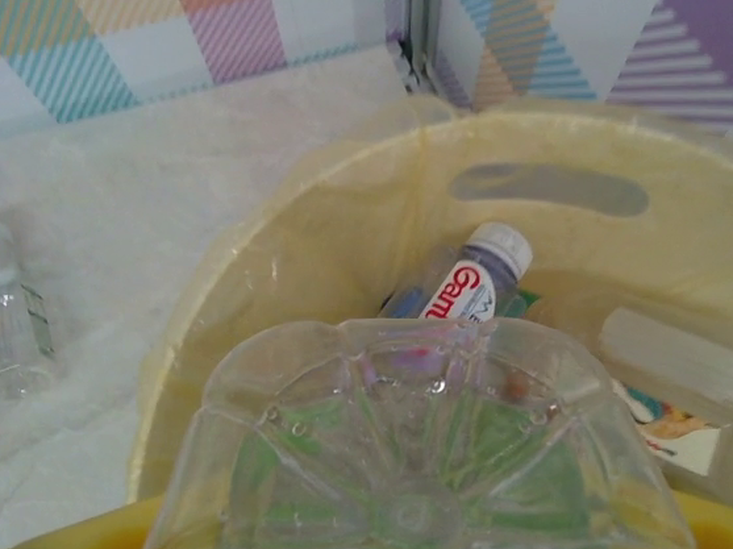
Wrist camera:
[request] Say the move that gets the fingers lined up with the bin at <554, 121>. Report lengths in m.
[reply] right 0.055 meters / up 0.047 meters
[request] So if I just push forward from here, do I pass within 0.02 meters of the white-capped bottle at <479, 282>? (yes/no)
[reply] no
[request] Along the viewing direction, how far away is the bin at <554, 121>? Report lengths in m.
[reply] 0.194 meters
